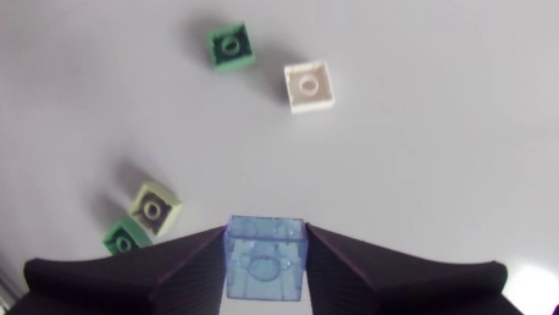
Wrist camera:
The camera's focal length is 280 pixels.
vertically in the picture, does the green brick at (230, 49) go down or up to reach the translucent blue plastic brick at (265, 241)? down
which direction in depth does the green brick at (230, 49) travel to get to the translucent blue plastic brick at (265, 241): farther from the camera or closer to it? closer
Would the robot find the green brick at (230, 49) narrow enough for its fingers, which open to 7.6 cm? yes
